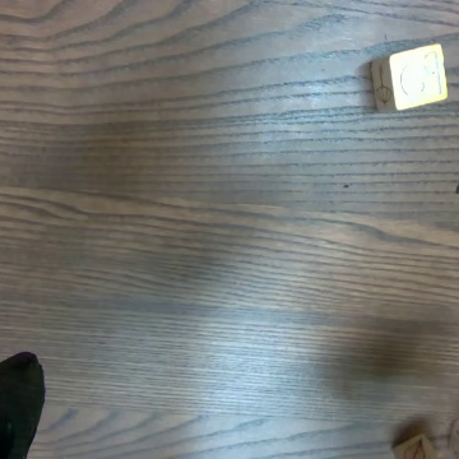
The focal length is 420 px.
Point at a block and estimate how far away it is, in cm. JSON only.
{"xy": [408, 74], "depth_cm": 22.4}
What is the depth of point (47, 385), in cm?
29.6
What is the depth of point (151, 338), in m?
0.291
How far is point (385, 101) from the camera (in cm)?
24.2
